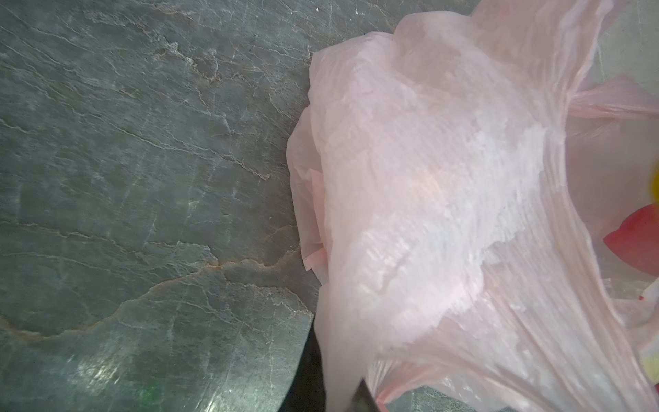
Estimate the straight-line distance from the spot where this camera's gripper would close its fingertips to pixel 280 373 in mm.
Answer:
87

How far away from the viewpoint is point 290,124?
0.196 meters

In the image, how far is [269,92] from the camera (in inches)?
7.65

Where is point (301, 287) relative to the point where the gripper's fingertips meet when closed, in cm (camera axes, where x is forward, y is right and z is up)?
(7.6, -1.9, -1.2)

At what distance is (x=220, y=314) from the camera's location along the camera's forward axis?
0.476 feet

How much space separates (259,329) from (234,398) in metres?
0.036

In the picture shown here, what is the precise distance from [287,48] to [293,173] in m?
0.113

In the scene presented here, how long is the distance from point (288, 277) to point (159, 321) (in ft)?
0.254

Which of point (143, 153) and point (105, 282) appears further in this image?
point (143, 153)

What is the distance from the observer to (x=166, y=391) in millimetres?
127

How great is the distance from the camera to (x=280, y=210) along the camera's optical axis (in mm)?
176

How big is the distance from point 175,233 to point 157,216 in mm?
14

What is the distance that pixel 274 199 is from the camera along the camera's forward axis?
17.6 cm

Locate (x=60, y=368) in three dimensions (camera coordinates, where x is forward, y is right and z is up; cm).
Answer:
(11.3, -13.1, -7.8)

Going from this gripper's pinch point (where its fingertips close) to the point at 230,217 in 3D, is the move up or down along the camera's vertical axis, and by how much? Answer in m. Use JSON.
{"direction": "up", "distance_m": 0.037}

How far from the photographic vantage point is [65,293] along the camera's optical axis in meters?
0.119

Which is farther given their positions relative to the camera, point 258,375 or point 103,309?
point 258,375

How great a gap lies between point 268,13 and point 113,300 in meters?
0.236

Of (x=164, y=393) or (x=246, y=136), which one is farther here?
(x=246, y=136)

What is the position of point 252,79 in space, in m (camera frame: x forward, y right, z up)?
(0.191, -0.063, 0.090)

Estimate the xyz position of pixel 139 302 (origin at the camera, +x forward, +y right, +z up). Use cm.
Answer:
(13.0, -10.7, -5.6)

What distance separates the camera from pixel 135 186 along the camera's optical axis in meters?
0.141

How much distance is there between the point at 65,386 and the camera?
0.367ft

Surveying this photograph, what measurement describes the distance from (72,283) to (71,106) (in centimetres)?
9.5
